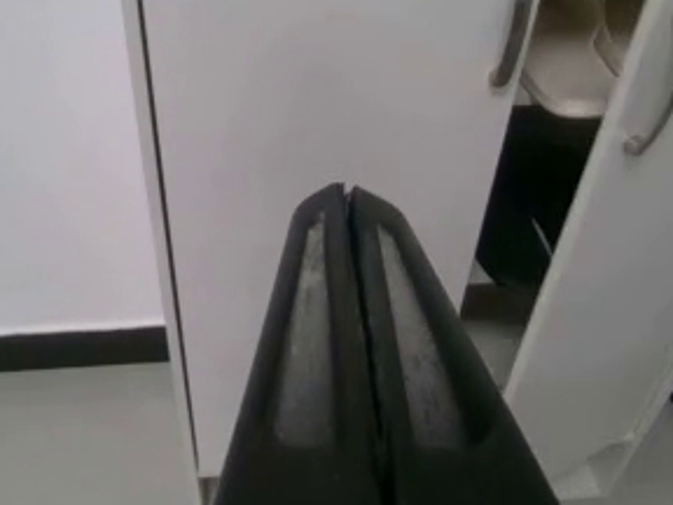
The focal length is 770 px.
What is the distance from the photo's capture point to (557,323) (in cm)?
57.2

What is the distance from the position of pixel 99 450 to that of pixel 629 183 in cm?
70.5

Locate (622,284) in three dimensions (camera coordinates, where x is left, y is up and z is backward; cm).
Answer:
(-21.0, -2.3, -58.3)

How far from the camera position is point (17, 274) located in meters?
0.888

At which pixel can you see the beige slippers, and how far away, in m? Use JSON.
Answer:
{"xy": [585, 31], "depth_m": 0.614}

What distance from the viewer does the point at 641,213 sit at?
0.525 m

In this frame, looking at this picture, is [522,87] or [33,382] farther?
[33,382]

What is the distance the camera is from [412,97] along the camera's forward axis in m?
0.479

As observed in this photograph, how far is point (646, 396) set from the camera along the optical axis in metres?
0.784

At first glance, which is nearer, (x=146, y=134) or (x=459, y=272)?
(x=146, y=134)

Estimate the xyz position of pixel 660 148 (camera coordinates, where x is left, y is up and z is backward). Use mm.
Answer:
(-197, 64, -482)

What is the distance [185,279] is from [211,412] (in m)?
0.172

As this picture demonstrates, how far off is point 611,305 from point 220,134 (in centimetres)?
32.6

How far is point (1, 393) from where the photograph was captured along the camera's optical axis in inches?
38.06

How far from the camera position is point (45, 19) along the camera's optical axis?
0.679 metres

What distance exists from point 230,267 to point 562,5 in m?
0.339

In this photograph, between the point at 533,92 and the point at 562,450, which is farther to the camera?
the point at 562,450

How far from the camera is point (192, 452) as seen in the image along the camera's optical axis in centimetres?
71.5
